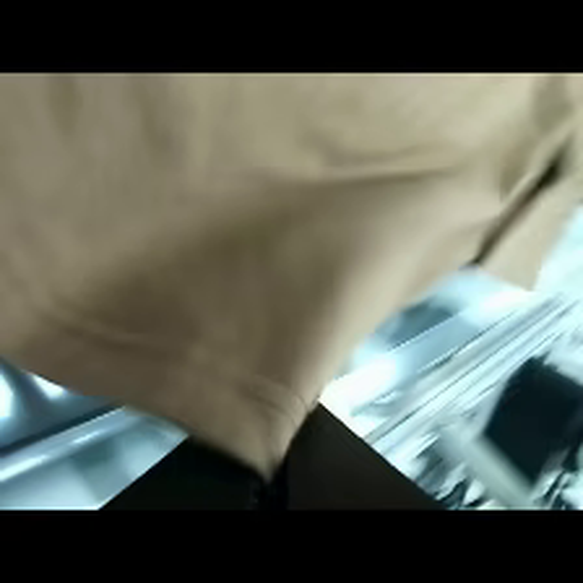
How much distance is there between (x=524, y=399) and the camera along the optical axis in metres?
0.570

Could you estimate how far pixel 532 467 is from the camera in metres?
0.562

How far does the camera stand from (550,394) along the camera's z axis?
56.2 centimetres

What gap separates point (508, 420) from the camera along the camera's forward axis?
0.572m

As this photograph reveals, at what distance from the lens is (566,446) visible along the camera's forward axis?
550 mm

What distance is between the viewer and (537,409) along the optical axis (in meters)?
0.561
